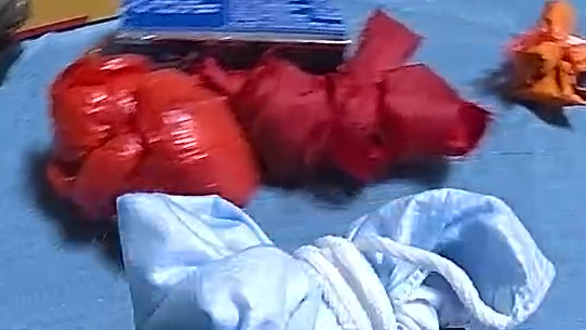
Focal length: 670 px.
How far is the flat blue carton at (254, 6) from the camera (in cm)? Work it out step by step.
True size ≈ 9.1 cm
Endpoints: (121, 2), (340, 10)
Apparent size = √((340 − 121)² + (10 − 2)²) = 219 px
Depth = focal length × true size / apparent size = 670 × 9.1 / 219 = 27.8 cm
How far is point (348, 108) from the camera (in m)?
0.237
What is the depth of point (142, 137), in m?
0.201
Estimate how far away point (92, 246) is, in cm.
22.1
